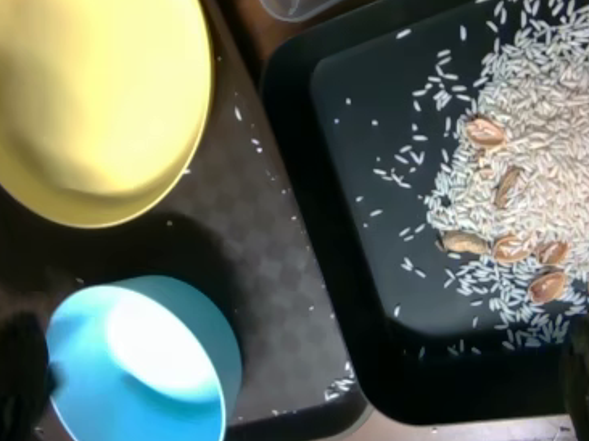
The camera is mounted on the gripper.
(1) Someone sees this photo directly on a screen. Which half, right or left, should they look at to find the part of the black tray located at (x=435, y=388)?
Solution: Right
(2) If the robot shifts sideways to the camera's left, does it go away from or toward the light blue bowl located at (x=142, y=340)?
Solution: Toward
